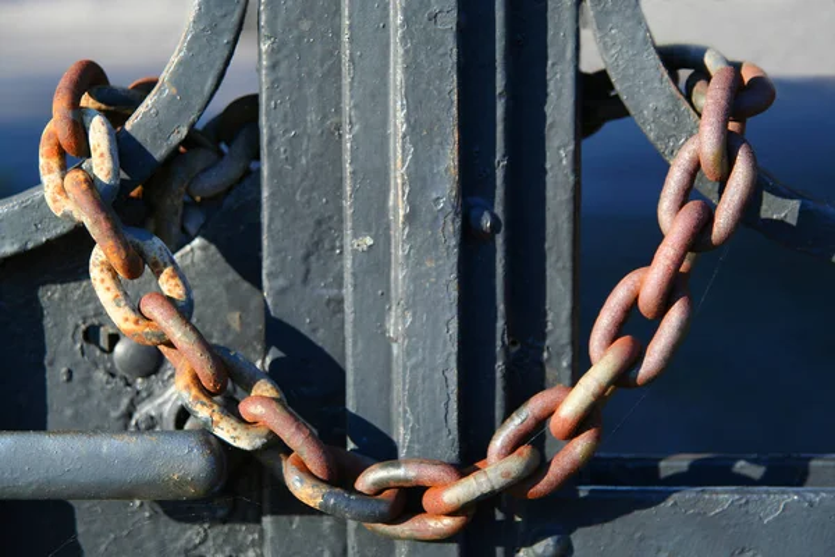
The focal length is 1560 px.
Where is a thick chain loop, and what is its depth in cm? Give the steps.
Position in the image: (262, 393)
Endpoints: (95, 281), (690, 315)
Size in the image = sqrt((690 - 95)**2 + (315 - 281)**2) = 596 px
Physical size ~ 24.0 cm
Distance from the camera = focal length * physical size / size in the image = 1560 * 24.0 / 596 = 62.8 cm
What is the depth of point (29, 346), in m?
0.712
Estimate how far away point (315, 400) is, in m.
0.678
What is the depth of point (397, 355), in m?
0.654
